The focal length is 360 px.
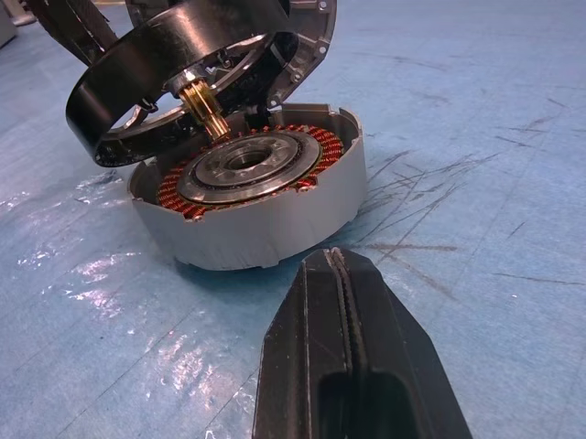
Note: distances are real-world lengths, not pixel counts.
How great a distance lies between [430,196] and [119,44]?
12.6 cm

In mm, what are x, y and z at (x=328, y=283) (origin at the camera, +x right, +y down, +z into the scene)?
(8, 13, 77)

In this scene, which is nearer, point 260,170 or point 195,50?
point 195,50

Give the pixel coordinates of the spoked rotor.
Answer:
(138,69)

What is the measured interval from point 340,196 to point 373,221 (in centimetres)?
3.6

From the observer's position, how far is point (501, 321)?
0.108 meters

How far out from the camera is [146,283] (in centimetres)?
14.9

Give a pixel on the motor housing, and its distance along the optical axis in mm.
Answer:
[265, 215], 110 mm

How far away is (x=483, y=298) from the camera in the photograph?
11.5 centimetres

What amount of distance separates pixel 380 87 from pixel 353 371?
0.216 metres

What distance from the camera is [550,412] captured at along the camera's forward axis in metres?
0.089

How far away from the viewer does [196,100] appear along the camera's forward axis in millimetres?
118

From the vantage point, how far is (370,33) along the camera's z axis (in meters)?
0.318

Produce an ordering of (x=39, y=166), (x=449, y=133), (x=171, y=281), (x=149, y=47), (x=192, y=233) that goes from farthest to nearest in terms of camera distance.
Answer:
(x=39, y=166) → (x=449, y=133) → (x=171, y=281) → (x=192, y=233) → (x=149, y=47)

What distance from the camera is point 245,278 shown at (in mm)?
140

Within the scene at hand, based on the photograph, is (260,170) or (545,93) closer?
(260,170)

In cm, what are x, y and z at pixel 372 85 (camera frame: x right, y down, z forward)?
(5.6, -9.1, 24.2)

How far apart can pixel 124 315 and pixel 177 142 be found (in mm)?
70

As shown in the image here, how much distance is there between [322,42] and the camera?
15.9 centimetres
